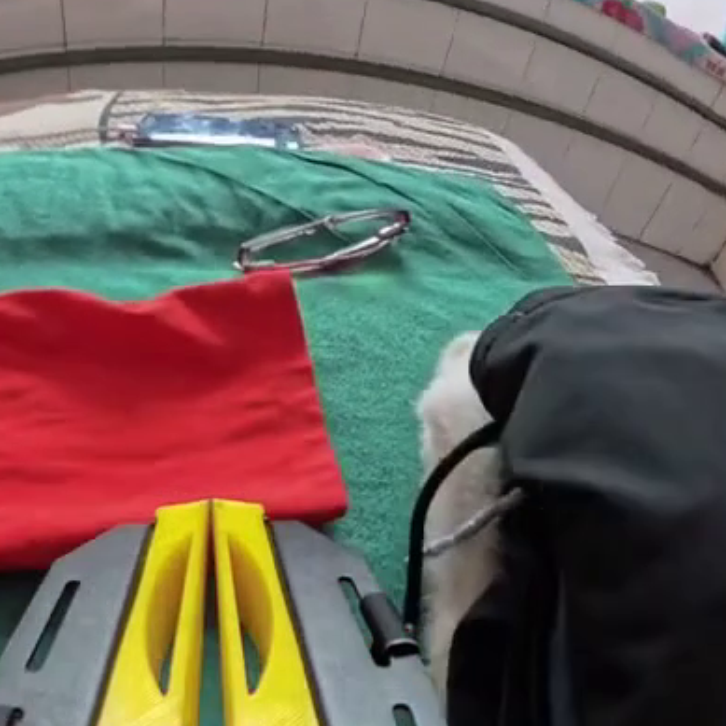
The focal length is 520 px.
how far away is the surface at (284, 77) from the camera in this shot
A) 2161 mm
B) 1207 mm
B
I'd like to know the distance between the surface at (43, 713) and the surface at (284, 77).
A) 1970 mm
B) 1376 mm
B
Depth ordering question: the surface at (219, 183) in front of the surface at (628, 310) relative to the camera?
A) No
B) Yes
A
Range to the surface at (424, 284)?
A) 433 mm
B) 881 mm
A
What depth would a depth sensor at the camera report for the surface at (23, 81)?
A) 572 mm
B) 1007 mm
B
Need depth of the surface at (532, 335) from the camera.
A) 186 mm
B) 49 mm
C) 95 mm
A
